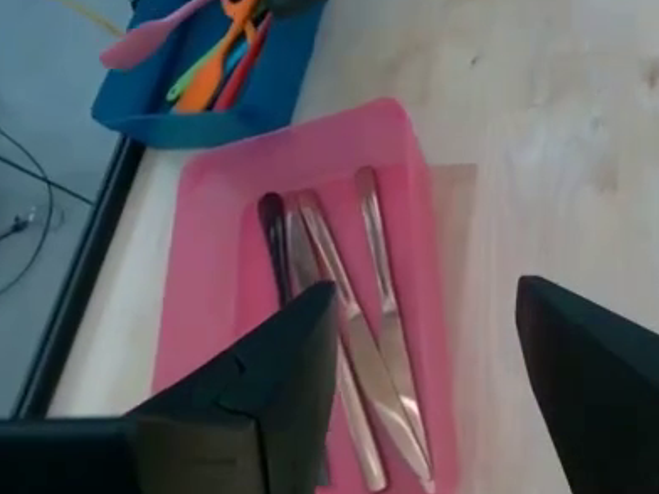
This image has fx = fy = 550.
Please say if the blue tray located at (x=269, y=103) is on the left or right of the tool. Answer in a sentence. In the photo, the blue tray located at (x=269, y=103) is found to the left of the gripper.
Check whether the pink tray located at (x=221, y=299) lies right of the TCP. No
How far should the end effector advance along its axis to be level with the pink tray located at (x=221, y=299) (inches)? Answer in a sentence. The forward distance from the fingertips along the tool axis to the pink tray located at (x=221, y=299) is 10.9 in.
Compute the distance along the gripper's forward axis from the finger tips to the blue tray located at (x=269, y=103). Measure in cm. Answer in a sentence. Projected onto the approach axis, the distance from the fingertips to the blue tray located at (x=269, y=103) comes to 35.6 cm.
